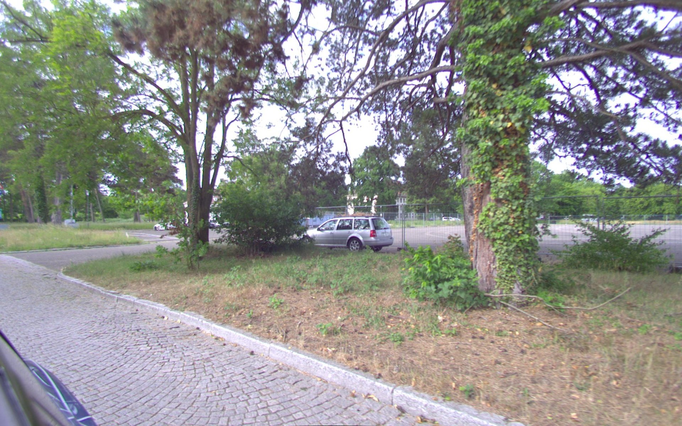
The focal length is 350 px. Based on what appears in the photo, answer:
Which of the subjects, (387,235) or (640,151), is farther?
(387,235)

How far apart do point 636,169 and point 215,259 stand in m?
12.6

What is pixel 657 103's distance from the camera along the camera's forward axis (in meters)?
7.69

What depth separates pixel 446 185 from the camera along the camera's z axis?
1383cm

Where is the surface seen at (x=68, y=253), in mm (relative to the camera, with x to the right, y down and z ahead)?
(-12532, 1909, 16610)

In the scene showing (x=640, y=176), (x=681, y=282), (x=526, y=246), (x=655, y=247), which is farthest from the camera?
(x=640, y=176)

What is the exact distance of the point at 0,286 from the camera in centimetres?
831

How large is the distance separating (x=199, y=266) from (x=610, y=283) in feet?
30.9

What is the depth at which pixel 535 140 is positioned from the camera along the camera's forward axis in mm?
4324

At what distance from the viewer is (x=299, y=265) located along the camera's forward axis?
9.16 metres

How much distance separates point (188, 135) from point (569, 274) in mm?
10688

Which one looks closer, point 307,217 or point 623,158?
point 623,158

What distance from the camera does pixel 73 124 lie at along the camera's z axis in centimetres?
936

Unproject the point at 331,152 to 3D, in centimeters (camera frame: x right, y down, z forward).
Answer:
(-15, -182, 1120)

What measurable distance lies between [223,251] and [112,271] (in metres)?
4.31

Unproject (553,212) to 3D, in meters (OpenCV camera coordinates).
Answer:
(2.67, 0.01, 4.33)

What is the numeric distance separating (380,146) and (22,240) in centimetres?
2207

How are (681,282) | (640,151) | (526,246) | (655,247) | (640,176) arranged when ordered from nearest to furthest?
(526,246), (681,282), (655,247), (640,151), (640,176)

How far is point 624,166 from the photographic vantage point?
11.8 m

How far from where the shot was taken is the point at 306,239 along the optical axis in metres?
13.9

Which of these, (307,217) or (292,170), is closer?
(292,170)

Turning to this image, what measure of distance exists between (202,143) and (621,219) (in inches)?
478

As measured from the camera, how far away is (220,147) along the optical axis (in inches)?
523
